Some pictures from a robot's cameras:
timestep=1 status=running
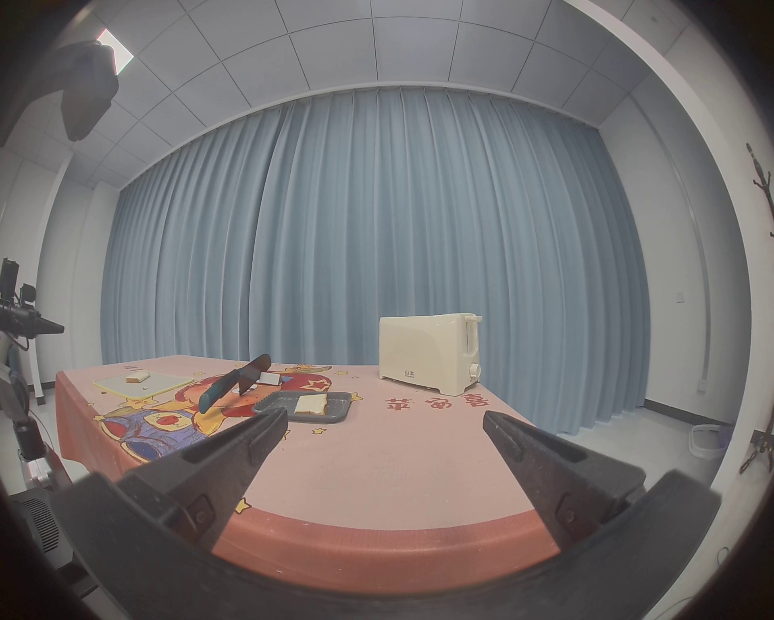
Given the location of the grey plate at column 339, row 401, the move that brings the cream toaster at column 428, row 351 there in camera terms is 7 inches left, 3 inches down and 2 inches back.
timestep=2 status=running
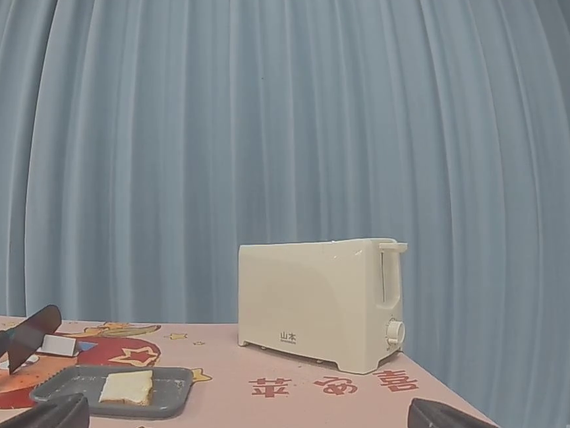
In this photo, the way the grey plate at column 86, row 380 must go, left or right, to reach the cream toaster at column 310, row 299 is right.
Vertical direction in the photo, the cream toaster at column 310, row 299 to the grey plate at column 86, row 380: down.
